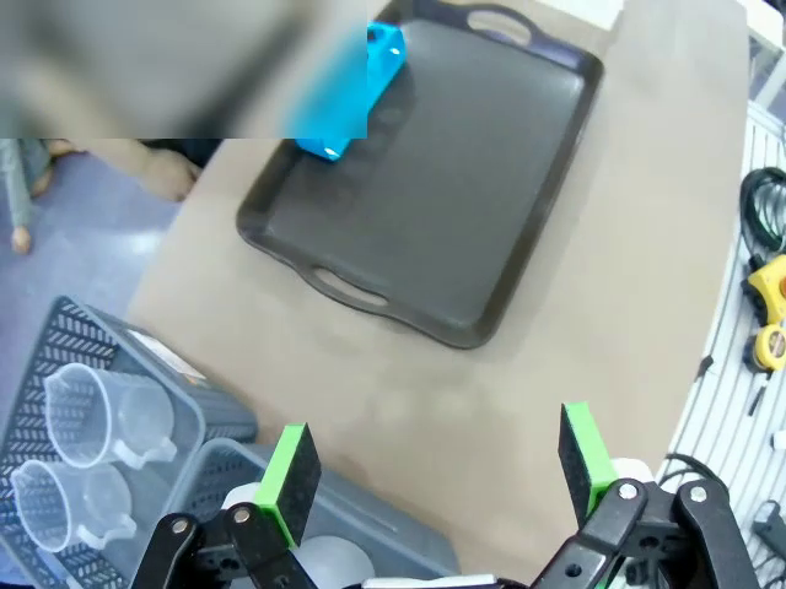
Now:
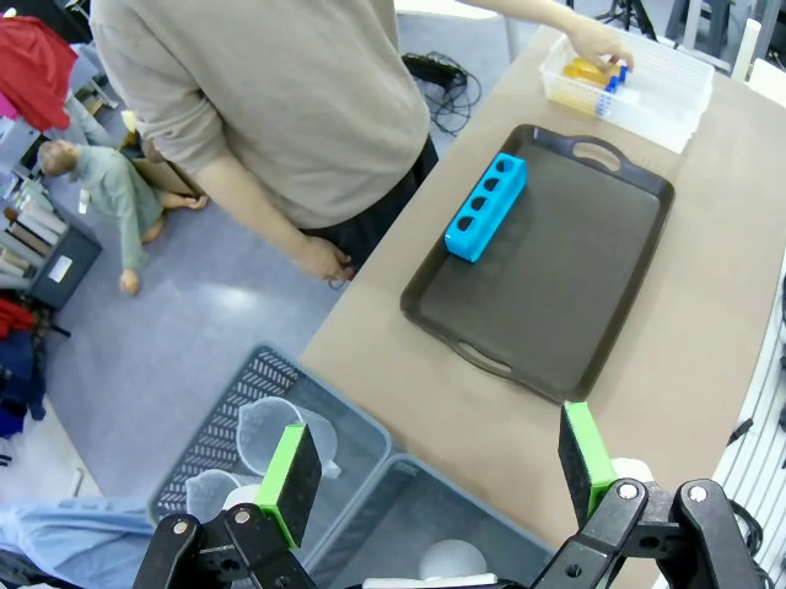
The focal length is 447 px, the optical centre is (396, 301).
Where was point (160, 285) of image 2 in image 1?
[50, 238]
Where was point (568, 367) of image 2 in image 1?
[464, 295]
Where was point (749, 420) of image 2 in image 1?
[708, 358]
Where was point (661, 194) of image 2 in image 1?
[586, 72]
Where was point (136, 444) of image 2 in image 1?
hidden
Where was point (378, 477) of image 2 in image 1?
[193, 471]
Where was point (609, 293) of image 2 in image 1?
[519, 194]
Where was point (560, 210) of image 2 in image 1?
[451, 91]
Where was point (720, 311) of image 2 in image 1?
[671, 218]
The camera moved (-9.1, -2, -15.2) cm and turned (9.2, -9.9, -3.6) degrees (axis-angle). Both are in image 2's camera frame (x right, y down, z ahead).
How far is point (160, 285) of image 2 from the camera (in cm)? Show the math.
Same point in image 1: (50, 238)
Lens distortion: too large to triangulate
Depth by eye ≈ 206.0 cm
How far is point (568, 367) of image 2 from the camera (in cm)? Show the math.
Same point in image 1: (464, 295)
Lens distortion: too large to triangulate
Depth by eye ≈ 55.3 cm
